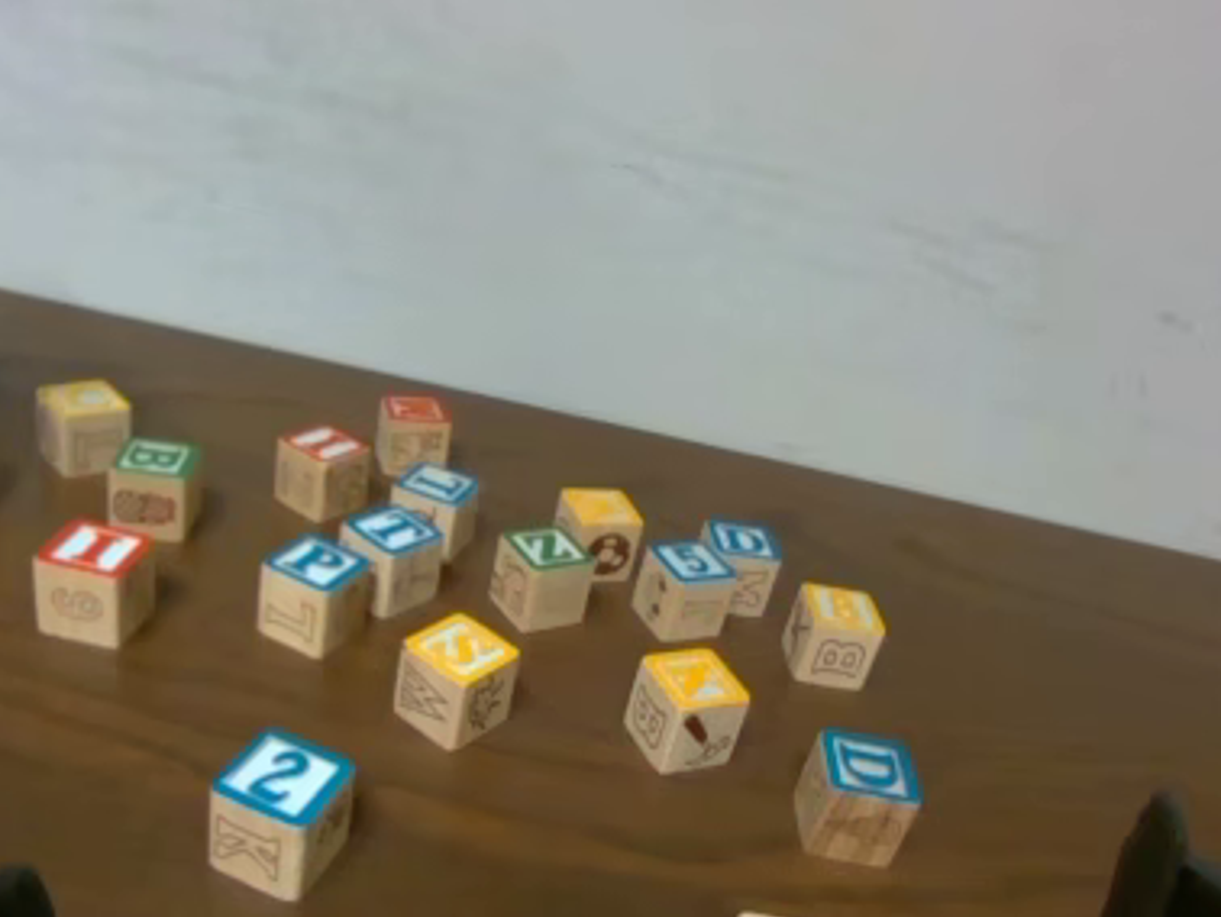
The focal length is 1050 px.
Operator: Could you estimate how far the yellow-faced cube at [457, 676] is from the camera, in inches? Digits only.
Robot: 13.5
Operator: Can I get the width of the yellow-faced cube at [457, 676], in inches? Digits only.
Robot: 1.7
